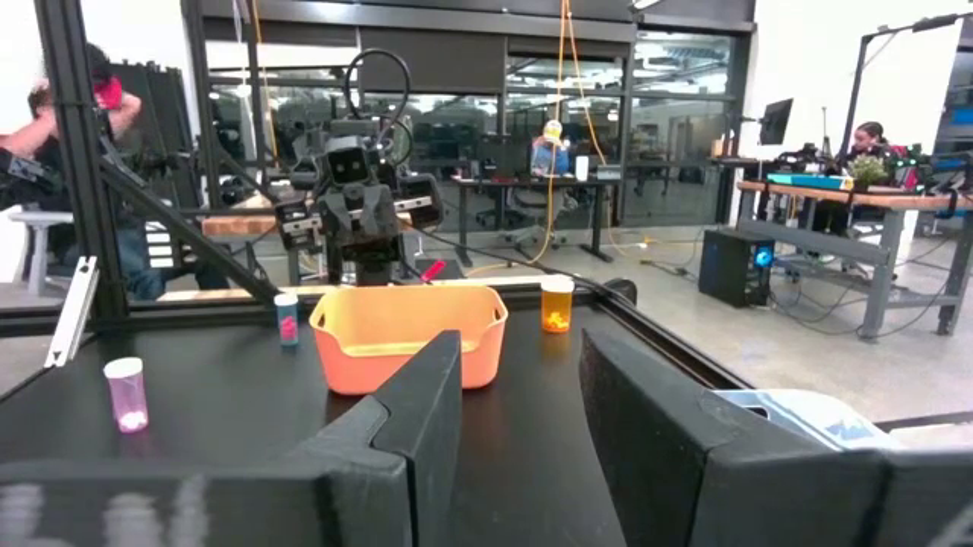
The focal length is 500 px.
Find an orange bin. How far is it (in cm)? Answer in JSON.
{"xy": [376, 324], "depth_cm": 60.1}
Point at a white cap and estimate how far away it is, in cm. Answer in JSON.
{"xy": [285, 298], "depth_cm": 62.7}
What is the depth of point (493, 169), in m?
3.898
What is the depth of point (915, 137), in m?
3.341
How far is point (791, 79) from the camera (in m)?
4.425
